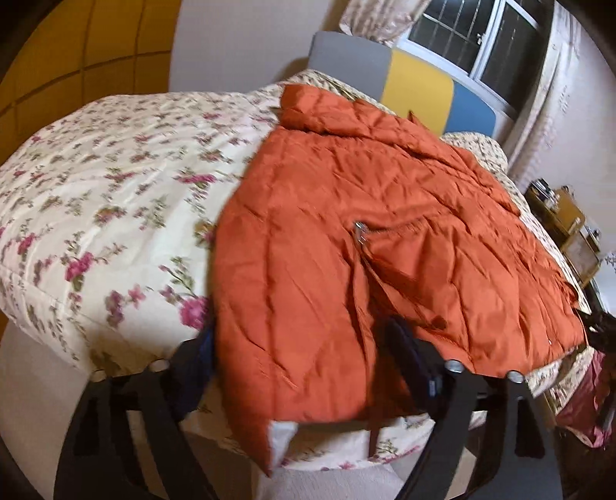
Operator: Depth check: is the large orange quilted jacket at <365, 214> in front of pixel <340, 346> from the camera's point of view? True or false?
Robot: False.
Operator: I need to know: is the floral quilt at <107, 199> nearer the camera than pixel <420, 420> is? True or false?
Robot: False.
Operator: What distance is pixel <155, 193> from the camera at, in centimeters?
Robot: 15.8cm.
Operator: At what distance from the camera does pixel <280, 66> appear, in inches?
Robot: 42.8in.
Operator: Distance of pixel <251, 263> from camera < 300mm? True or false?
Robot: True.
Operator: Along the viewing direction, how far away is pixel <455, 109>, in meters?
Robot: 0.908m.
